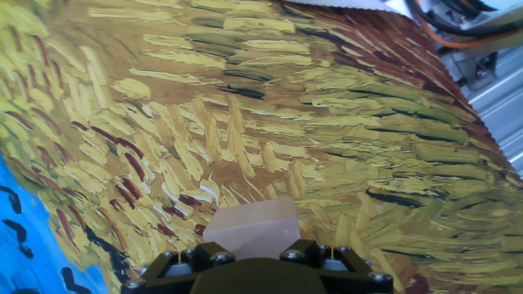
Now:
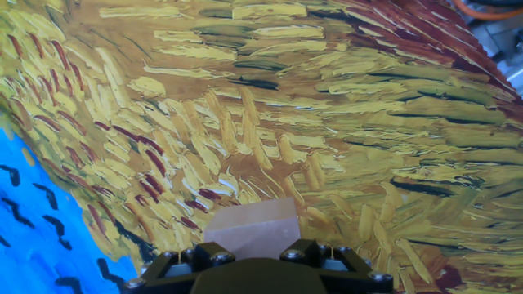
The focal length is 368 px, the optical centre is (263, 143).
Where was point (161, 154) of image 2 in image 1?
[141, 158]
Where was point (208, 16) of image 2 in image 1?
[200, 24]
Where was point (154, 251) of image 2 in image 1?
[126, 259]
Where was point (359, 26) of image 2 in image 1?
[342, 46]
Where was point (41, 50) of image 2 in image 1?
[19, 44]
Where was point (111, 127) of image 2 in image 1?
[89, 128]
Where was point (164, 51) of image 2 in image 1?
[153, 55]
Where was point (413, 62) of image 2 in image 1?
[388, 82]
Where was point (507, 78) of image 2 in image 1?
[469, 101]
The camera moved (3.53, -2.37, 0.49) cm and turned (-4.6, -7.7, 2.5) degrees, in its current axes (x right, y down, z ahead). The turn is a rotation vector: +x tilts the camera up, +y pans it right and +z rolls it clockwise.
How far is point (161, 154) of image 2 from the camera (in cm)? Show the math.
Match in image 1: (141, 158)
Lens distortion: small
Without the rotation = (141, 158) rotated by (4.6, 7.7, -2.5) degrees = (194, 132)
Disparity in x = 194 − 161 = 33 px
Pixels from centre = 194 − 263 = -69 px
Depth = (focal length × move right − pixels from centre × move ahead) / disparity = (368 × 3.53 − (-69) × 0.49) / 33 = (1299.04 − (-33.81)) / 33 = 1332.85 / 33 = 40.4 cm
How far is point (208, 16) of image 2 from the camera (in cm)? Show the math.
Match in image 1: (200, 24)
Lens distortion: small
Without the rotation = (200, 24) rotated by (4.6, 7.7, -2.5) degrees = (243, -6)
Disparity in x = 243 − 208 = 35 px
Pixels from centre = 243 − 263 = -20 px
Depth = (focal length × move right − pixels from centre × move ahead) / disparity = (368 × 3.53 − (-20) × 0.49) / 35 = (1299.04 − (-9.8)) / 35 = 1308.84 / 35 = 37.4 cm
